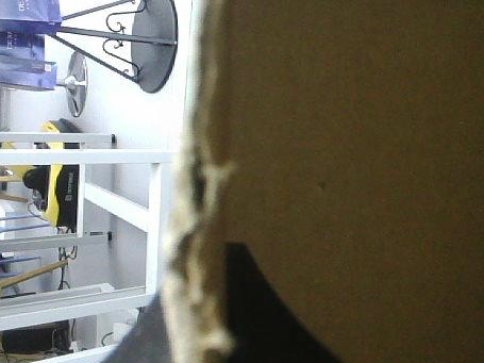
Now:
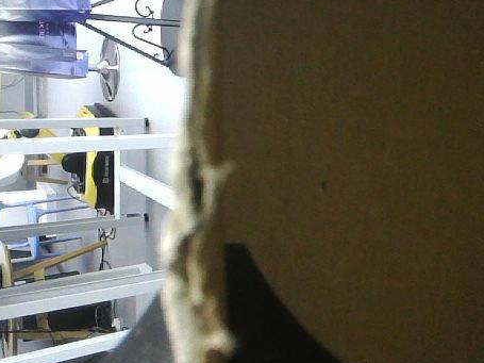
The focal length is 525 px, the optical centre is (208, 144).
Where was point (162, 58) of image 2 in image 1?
[131, 73]
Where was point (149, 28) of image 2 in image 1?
[119, 43]
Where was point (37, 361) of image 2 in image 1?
out of view
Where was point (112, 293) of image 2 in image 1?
[74, 311]
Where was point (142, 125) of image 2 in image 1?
[108, 141]
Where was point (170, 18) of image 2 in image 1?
[141, 34]
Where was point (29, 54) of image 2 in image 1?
out of view
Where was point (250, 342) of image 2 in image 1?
on the gripper
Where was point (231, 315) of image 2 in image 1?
on the gripper
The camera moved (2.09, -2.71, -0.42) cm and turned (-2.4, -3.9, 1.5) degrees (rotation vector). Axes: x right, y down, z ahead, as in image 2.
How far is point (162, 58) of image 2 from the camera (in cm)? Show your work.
Same point in image 1: (131, 73)
Lens distortion: small
Without the rotation = (131, 73) rotated by (2.4, 3.9, -1.5) degrees = (165, 53)
Parallax in y = 53 - 58 = -5 px, too small to triangulate
Estimated depth ≈ 351.9 cm
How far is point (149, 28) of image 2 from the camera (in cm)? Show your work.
Same point in image 1: (119, 43)
Lens distortion: small
Without the rotation = (119, 43) rotated by (2.4, 3.9, -1.5) degrees = (152, 23)
Parallax in y = 23 - 28 = -5 px, too small to triangulate
Estimated depth ≈ 359.8 cm
